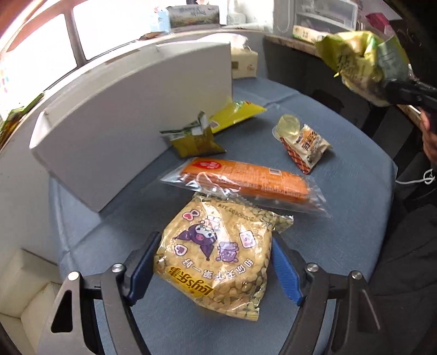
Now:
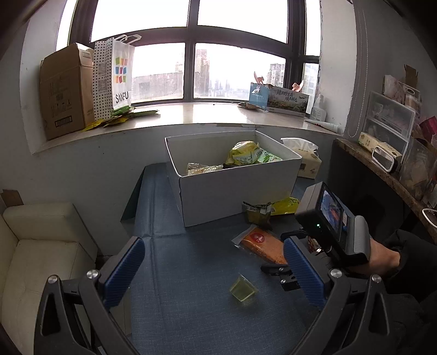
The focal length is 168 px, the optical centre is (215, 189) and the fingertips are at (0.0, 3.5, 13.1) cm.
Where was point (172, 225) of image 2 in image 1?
[86, 219]
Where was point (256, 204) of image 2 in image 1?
[182, 126]
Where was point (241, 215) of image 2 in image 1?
[167, 153]
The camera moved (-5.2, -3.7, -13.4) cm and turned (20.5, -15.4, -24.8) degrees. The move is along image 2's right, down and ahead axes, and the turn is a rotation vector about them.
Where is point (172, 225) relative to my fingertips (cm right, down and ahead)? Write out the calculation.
Match in image 1: (86, 219)
Lens distortion: too large to triangulate
Depth by eye ~ 33.3 cm
Right of the camera ~ -8.9 cm
Down from the camera ~ 7.5 cm
Offset = (right, down, depth) - fingertips = (-8.9, 7.5, 33.3) - (0.0, 3.5, 13.1) = (-8.9, 4.0, 20.2) cm
Between the fingers? no
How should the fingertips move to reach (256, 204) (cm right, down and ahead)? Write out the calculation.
Match in image 1: (182, 126)
Lens distortion: too large to triangulate
Depth by eye ~ 38.0 cm
Right of the camera ~ 9.5 cm
Down from the camera ~ 3.4 cm
Offset = (right, down, depth) - fingertips = (9.5, 3.4, 38.0) - (0.0, 3.5, 13.1) = (9.5, -0.1, 24.9) cm
Between the fingers? no
